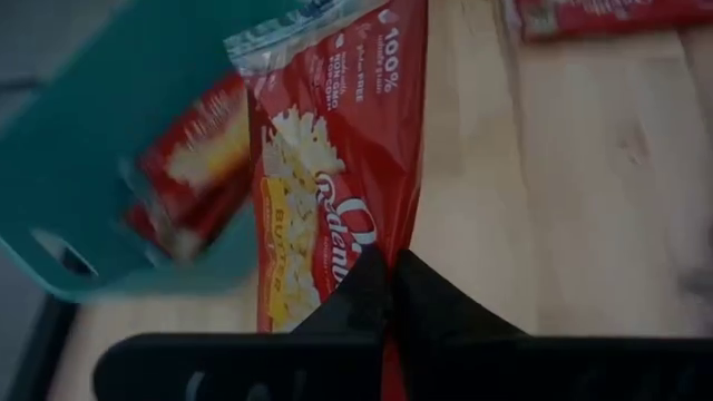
Of the surface at (x=671, y=330) and the basket located at (x=100, y=134), the more distant from the viewpoint is the basket located at (x=100, y=134).
Taking depth into account, the surface at (x=565, y=79) and the basket located at (x=100, y=134) are 39.8 cm apart.
Of the surface at (x=153, y=113) and the surface at (x=525, y=222), the one in front from the camera's view is the surface at (x=525, y=222).
The photo places the surface at (x=265, y=175) at a depth of 13.8 cm.
The estimated depth of the surface at (x=138, y=47) from the camera is 29.4 cm.
The estimated distance from the surface at (x=138, y=47) to the surface at (x=265, y=175) is 24.4 cm.
